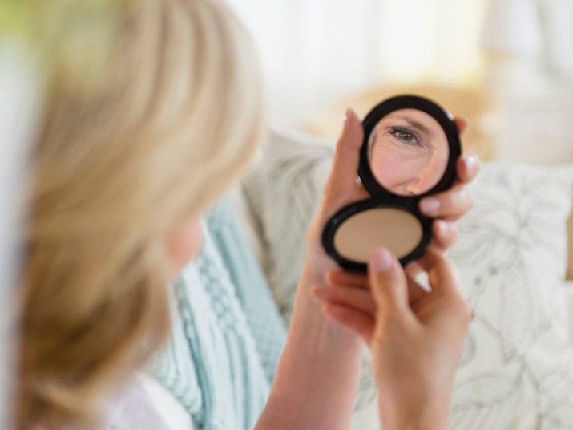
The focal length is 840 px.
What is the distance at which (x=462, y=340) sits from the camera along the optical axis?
0.70 meters

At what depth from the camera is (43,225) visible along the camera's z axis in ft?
1.61

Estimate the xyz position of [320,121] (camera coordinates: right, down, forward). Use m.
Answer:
(0.13, -0.37, 3.36)

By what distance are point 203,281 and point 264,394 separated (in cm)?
17

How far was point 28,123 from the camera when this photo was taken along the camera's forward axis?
466 millimetres

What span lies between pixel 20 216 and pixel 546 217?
3.16ft

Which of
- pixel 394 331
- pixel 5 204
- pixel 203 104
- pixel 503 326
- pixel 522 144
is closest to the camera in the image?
pixel 5 204

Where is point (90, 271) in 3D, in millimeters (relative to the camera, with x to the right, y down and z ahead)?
(-121, 35, 516)

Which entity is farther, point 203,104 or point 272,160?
point 272,160

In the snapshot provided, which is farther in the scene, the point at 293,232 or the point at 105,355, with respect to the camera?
the point at 293,232

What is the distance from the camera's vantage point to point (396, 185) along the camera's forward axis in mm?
810

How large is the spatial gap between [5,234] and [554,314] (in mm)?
930

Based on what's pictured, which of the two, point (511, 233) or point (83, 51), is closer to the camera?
point (83, 51)

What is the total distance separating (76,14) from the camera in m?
0.48

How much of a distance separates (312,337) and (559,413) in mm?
470

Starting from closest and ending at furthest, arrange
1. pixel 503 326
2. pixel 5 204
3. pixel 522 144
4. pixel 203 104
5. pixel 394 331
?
1. pixel 5 204
2. pixel 203 104
3. pixel 394 331
4. pixel 503 326
5. pixel 522 144

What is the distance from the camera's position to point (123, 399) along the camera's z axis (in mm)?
821

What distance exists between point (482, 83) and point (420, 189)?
9.67 ft

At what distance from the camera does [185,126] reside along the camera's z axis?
519mm

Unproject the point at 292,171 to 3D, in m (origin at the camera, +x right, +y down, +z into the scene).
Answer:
(0.01, -0.07, 1.30)

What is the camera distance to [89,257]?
512 millimetres

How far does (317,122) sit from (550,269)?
2.18 meters

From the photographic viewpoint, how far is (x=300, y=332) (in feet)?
2.84
